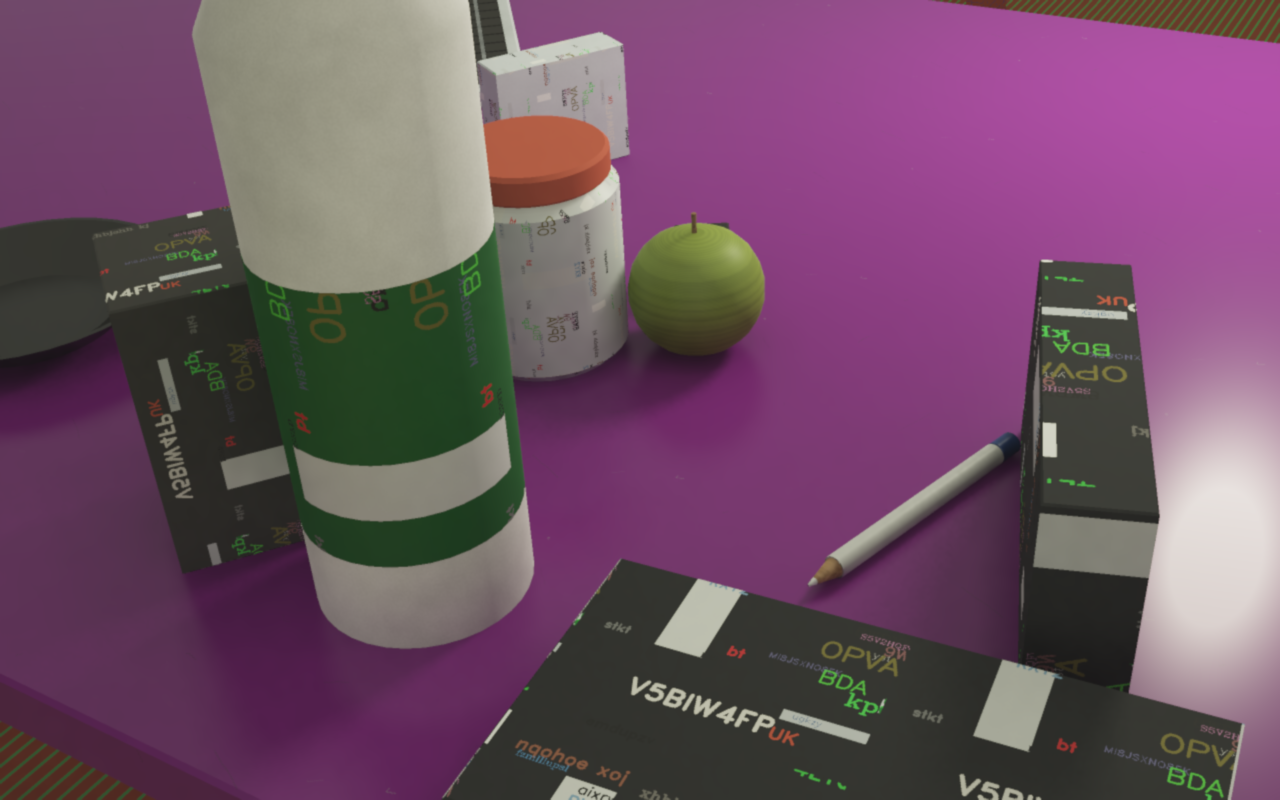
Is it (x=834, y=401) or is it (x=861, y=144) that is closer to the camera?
(x=834, y=401)

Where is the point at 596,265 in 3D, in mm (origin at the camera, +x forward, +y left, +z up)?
(692, 20, 63)

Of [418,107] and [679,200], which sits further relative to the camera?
[679,200]

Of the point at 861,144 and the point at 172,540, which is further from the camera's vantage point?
the point at 861,144

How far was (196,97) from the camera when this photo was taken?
42.10 inches

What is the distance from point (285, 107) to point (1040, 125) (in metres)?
0.629

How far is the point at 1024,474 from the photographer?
60.0cm

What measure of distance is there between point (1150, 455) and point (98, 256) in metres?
0.401

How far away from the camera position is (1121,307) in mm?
579

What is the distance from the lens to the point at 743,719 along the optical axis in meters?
0.469

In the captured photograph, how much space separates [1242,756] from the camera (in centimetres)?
49.7

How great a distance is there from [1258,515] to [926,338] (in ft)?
0.618

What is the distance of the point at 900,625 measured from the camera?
56.0 cm

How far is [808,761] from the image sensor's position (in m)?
0.452

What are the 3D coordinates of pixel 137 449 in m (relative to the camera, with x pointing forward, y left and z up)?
(0.687, 0.235, -0.023)

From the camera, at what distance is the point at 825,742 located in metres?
0.459

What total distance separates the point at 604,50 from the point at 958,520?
0.418m
